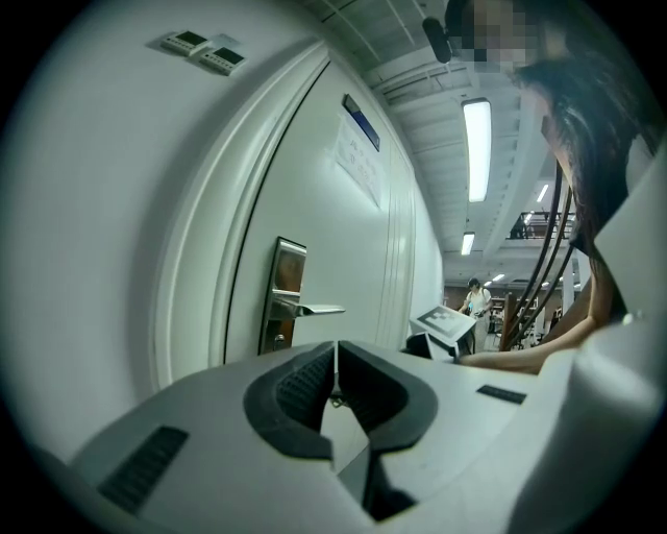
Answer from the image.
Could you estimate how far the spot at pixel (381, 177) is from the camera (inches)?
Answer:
25.9 in
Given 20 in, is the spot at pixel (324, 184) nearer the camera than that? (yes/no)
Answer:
yes
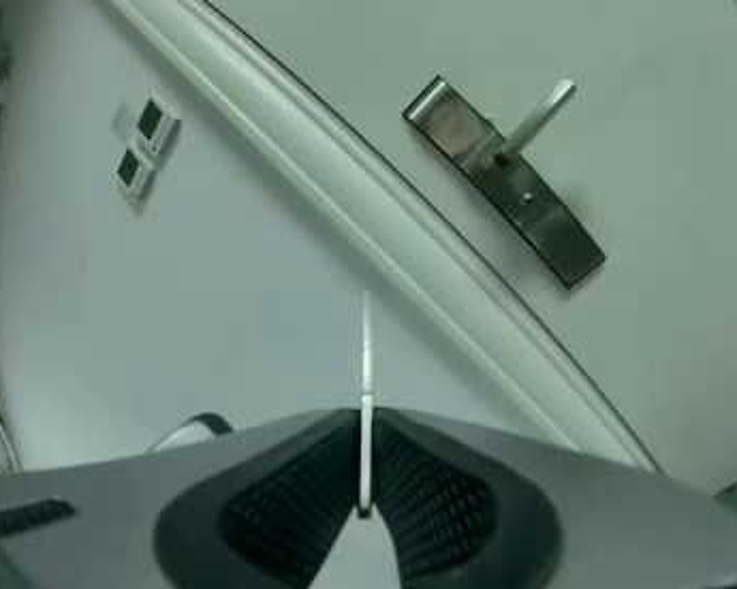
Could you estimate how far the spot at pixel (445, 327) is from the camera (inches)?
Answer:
17.9 in
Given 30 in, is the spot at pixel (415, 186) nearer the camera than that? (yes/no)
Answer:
yes
